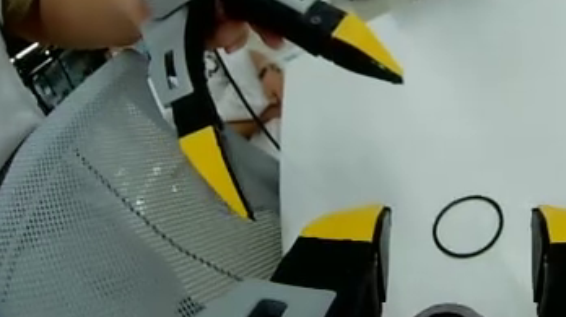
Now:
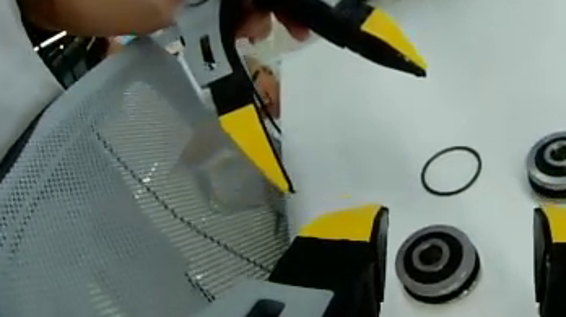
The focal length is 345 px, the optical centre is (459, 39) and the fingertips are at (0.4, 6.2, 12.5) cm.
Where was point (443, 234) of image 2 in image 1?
[455, 316]
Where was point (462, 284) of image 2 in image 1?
out of view
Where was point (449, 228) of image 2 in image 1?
[462, 308]
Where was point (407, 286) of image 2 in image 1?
out of view
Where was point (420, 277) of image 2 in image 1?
out of view
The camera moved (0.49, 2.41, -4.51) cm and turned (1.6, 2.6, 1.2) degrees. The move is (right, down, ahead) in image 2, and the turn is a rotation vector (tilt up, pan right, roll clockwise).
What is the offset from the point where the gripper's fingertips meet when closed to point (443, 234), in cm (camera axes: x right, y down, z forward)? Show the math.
In image 1: (455, 316)
Lens distortion: too large to triangulate
Depth ≈ 15.7 cm
Right of the camera ≈ -0.8 cm
Down from the camera ≈ 10.1 cm
From the fingertips = (right, down, depth) - fingertips = (-0.8, 10.1, 15.7) - (0.4, 6.2, 12.5) = (-1.2, 3.9, 3.2) cm
Between the fingers? no
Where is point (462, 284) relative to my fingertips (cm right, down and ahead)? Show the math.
In image 1: out of view, so can't triangulate
Depth ≈ 13.1 cm
Right of the camera ≈ 0.2 cm
Down from the camera ≈ 11.4 cm
From the fingertips = (right, down, depth) - fingertips = (0.2, 11.4, 13.1) - (0.4, 6.2, 12.5) = (-0.2, 5.2, 0.6) cm
Between the fingers? no
